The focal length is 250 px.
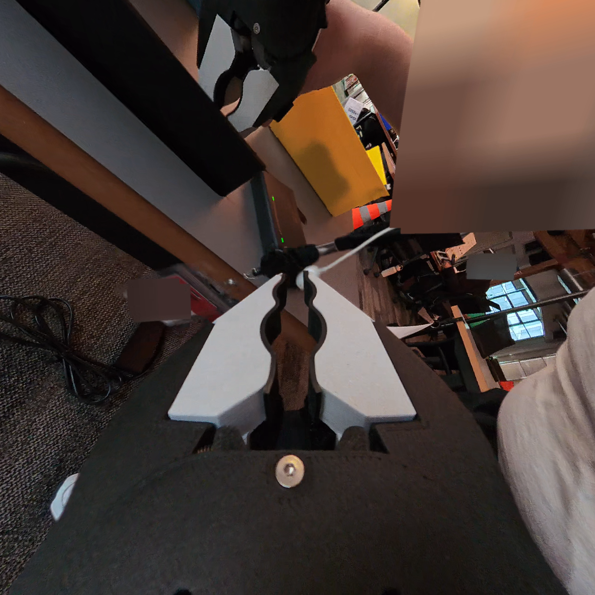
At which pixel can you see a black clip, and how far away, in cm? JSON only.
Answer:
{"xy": [283, 259], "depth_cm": 20.2}

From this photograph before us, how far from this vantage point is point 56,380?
616 mm

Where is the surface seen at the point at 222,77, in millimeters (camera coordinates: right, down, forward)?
(-65, -190, 215)

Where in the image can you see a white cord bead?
(300,280)

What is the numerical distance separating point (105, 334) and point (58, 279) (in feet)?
0.615

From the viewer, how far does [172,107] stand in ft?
0.567

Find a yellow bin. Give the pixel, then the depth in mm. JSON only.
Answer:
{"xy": [328, 151], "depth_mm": 386}

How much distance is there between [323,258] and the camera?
370mm

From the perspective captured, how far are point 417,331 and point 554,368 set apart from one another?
1196 mm

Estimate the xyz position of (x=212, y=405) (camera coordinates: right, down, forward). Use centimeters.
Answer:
(-2.3, 2.9, 6.7)

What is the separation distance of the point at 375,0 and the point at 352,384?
6.485 m

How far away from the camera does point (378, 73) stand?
0.815ft

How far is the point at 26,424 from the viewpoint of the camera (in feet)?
1.820

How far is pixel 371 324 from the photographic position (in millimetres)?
94

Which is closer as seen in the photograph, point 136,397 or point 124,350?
point 136,397

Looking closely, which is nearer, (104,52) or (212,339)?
(212,339)

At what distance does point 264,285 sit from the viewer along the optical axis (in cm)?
11.9

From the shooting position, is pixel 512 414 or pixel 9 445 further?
pixel 9 445

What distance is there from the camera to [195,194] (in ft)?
0.684

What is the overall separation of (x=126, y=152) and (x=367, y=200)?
35.6 centimetres

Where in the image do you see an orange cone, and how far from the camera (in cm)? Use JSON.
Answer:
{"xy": [370, 214], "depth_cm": 176.0}
